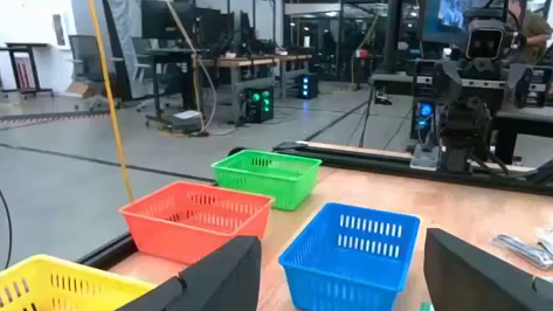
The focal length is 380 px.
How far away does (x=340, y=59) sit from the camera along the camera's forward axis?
5.801m

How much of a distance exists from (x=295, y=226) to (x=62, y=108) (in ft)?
18.916

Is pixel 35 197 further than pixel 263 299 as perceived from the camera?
Yes

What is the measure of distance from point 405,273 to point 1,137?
508.3 centimetres

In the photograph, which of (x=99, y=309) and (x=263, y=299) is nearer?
(x=99, y=309)

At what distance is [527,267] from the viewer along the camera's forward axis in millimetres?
417

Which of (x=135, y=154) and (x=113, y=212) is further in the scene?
(x=135, y=154)

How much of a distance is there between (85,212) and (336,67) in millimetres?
4351

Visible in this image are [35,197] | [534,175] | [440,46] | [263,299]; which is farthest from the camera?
[35,197]

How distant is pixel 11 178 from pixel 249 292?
3.689 metres

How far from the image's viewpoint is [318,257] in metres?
0.424

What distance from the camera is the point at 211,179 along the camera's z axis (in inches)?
122.09

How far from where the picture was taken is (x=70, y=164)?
3.456m

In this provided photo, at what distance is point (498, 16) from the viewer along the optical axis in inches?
22.02

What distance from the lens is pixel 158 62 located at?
468.3cm

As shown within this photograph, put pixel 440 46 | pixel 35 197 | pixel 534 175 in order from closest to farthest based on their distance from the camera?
pixel 534 175, pixel 440 46, pixel 35 197

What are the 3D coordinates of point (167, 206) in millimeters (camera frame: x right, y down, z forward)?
(-142, 68, 510)

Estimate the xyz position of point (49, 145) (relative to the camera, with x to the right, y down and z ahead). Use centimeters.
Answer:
(-230.0, -9.4, 403.4)

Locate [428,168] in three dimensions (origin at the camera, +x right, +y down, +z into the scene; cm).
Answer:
(29.3, 2.6, 70.8)

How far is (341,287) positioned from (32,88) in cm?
646.5

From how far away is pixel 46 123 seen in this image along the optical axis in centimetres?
495.5

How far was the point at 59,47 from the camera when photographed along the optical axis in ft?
18.088

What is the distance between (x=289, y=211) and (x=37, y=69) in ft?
20.261
